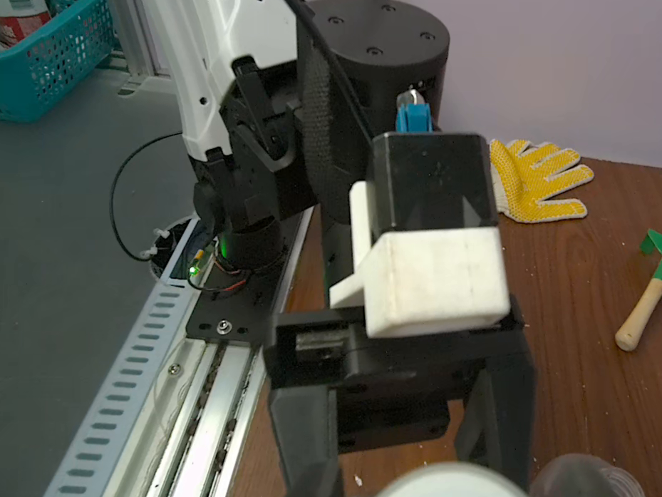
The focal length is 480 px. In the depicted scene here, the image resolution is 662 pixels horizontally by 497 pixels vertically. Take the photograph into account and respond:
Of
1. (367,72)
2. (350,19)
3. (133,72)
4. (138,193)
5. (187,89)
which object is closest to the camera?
(367,72)

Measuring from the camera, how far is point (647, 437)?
1.338 ft

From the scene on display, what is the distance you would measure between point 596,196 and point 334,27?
0.553 m

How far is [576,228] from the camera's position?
57.6cm

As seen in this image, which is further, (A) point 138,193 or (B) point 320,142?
(A) point 138,193

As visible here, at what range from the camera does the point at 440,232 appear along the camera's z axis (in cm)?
12.7

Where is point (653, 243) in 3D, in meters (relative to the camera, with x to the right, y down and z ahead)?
(0.399, -0.005, 0.530)

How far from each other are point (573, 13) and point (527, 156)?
189 millimetres

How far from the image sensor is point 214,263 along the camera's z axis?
540 millimetres

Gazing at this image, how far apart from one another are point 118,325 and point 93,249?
10.6 centimetres

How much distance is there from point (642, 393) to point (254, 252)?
0.408m

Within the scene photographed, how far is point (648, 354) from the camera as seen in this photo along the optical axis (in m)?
0.459

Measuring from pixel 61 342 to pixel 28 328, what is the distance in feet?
0.122

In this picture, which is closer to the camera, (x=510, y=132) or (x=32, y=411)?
(x=32, y=411)

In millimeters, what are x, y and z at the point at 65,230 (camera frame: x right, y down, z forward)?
(-279, -21, 595)

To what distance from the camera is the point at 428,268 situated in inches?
4.93

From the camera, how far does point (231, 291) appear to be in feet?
1.710

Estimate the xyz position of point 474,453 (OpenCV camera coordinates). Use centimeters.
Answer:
(5.7, 7.5, 18.6)

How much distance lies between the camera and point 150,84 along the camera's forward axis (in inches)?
30.92

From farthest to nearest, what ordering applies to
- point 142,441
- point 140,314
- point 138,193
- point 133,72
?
point 133,72
point 138,193
point 140,314
point 142,441

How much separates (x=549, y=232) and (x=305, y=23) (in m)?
0.476

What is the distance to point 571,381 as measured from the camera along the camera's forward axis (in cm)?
44.7

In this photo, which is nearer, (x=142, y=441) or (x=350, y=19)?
(x=350, y=19)
